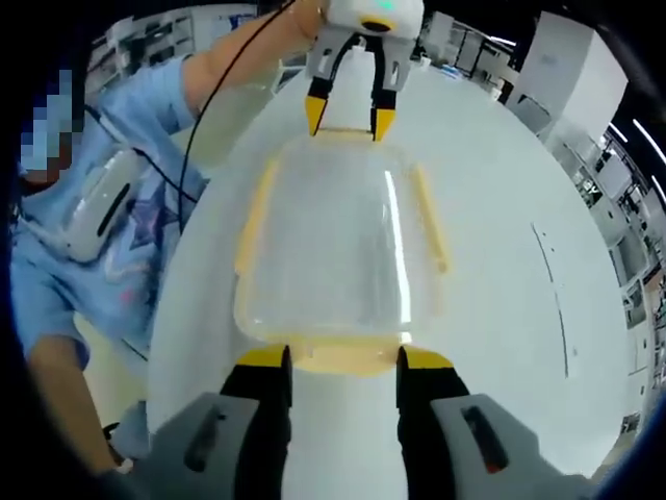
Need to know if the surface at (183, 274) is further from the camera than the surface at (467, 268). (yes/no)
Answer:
No.
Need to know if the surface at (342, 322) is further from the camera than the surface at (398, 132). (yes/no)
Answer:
No.
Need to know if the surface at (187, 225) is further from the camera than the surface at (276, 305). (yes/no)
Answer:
Yes.
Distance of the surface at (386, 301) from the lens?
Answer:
205 mm.
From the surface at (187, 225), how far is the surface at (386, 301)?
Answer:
259 mm.
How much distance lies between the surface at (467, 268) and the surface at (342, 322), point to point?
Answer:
164 mm.
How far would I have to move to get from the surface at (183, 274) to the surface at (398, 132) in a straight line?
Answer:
429 mm.
